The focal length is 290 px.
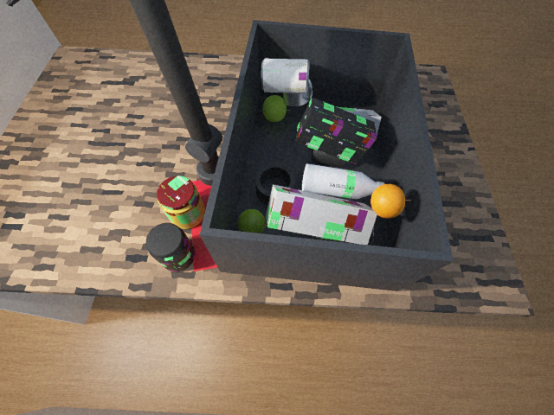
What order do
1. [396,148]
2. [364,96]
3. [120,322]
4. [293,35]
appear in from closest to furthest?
[396,148], [293,35], [364,96], [120,322]

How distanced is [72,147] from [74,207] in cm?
20.4

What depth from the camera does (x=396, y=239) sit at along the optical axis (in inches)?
25.21

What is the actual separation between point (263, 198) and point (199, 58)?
62.4 cm

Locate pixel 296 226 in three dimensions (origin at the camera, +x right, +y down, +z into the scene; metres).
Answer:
(0.038, 0.036, 0.554)

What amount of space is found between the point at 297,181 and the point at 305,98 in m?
0.223

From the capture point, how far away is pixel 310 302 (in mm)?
624

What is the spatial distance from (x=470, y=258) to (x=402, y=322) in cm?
71.3

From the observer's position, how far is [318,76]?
84.8 centimetres

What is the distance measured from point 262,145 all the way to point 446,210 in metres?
0.519

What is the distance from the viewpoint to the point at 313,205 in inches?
21.53

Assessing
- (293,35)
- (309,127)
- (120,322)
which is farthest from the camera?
(120,322)

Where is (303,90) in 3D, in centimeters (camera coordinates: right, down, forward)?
(6.2, -27.8, 67.8)

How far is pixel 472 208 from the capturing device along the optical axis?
2.443 ft

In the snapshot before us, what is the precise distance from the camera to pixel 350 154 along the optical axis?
681mm

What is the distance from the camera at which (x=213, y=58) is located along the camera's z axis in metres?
1.002

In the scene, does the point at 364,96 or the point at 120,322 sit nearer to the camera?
the point at 364,96

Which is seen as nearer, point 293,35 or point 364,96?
point 293,35

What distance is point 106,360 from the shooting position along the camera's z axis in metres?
1.173

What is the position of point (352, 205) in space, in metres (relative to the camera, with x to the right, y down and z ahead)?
(0.151, -0.004, 0.572)

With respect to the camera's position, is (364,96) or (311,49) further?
(364,96)

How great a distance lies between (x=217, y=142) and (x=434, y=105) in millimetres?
714

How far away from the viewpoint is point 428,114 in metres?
0.901
